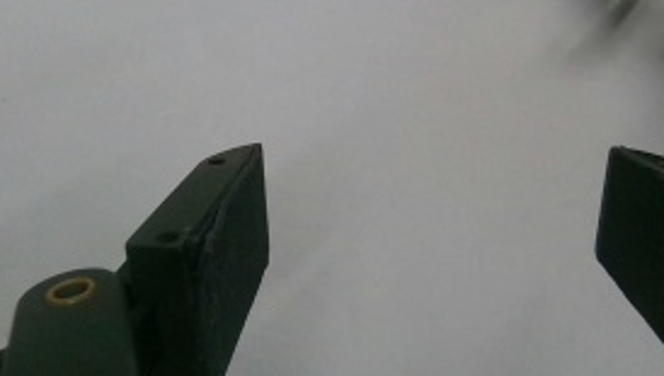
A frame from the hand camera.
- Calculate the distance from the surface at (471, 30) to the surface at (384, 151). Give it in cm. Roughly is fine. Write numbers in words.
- Eleven centimetres.
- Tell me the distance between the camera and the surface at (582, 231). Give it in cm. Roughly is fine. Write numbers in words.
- Twenty-three centimetres.
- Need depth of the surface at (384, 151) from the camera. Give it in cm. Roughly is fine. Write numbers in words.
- Twenty-two centimetres.
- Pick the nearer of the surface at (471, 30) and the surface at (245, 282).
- The surface at (245, 282).
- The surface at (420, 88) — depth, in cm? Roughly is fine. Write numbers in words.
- Twenty-four centimetres.
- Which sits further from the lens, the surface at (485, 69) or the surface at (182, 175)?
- The surface at (485, 69).
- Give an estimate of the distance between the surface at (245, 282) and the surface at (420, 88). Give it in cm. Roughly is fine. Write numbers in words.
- Seventeen centimetres.
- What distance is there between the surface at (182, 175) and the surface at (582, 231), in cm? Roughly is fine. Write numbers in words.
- Seventeen centimetres.
